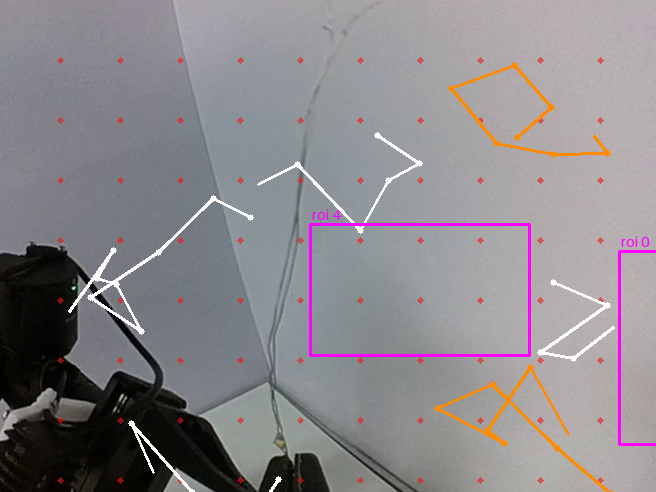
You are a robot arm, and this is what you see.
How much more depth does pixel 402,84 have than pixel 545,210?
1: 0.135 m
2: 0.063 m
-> 2
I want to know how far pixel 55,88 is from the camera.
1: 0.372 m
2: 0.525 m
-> 2
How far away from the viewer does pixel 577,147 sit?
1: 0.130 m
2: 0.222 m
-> 2
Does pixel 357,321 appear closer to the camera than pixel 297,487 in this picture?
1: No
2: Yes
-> 1
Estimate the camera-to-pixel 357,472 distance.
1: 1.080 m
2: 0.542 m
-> 2
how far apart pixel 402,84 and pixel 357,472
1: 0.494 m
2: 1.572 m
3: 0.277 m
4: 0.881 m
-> 1
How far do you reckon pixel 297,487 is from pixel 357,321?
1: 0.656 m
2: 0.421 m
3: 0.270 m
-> 2
